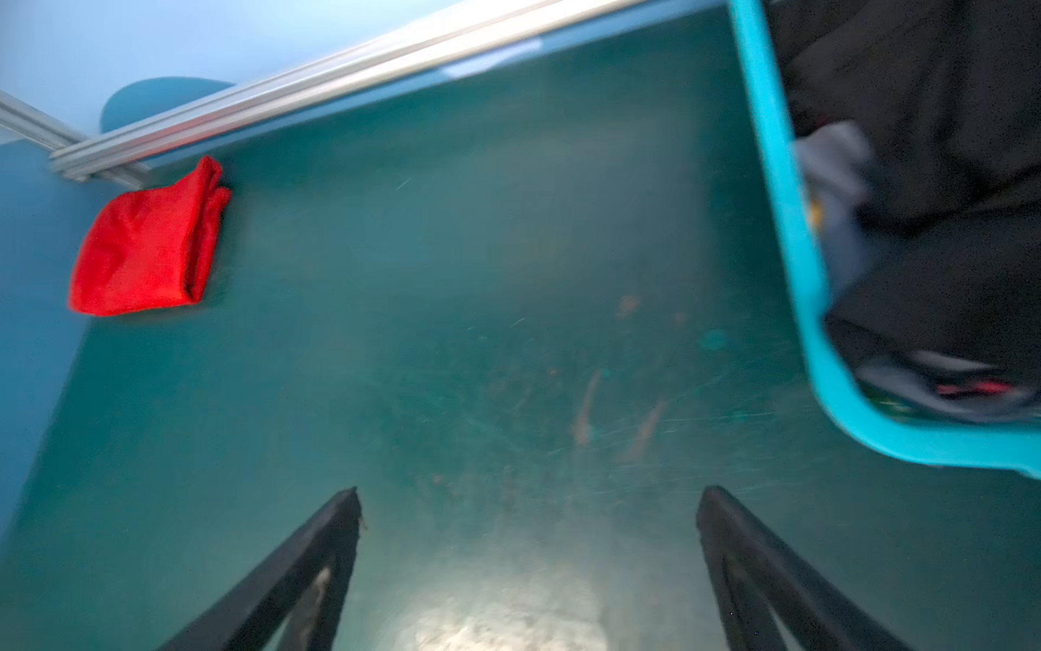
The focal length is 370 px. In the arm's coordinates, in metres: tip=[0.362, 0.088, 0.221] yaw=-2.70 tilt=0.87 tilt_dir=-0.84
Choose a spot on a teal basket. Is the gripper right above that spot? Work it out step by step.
Teal basket: at (938, 444)
Where the gripper would land: (605, 478)
Error right in the picture ≈ 0.150 m
Error up in the picture ≈ 0.018 m
Picture right, in the arm's axes = (cos(yaw), sin(yaw)) = (cos(-2.70), sin(-2.70)) = (-0.904, -0.427)
Picture up, in the arm's axes = (-sin(yaw), cos(yaw)) = (0.427, -0.904)
Move = error right × picture right + error up × picture up = 0.150 × (-0.904, -0.427) + 0.018 × (0.427, -0.904) = (-0.128, -0.080) m
New position = tip + move = (0.362, 0.088) + (-0.128, -0.080) = (0.234, 0.008) m
Length of the move = √((-0.128)² + (-0.080)²) = 0.151 m
Lined up (within 0.02 m)? 0.151 ≥ 0.02, so no
